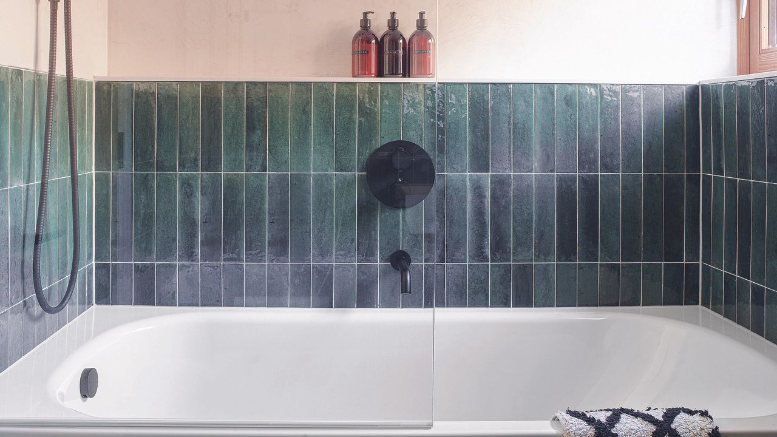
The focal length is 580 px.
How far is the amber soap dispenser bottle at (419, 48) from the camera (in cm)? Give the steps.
Edge pixels: (421, 11), (421, 78)
True size ≈ 17.7 cm
Apparent size = 78 - 11 = 67 px
Depth = focal length × true size / apparent size = 580 × 17.7 / 67 = 153.2 cm
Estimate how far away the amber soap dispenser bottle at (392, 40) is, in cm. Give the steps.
Edge pixels: (392, 11), (392, 77)
True size ≈ 17.0 cm
Apparent size = 77 - 11 = 66 px
Depth = focal length × true size / apparent size = 580 × 17.0 / 66 = 149.4 cm
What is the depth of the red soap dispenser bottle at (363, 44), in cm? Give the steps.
Edge pixels: (365, 11), (364, 77)
True size ≈ 17.1 cm
Apparent size = √((365 - 364)² + (77 - 11)²) = 66 px
Depth = focal length × true size / apparent size = 580 × 17.1 / 66 = 150.3 cm
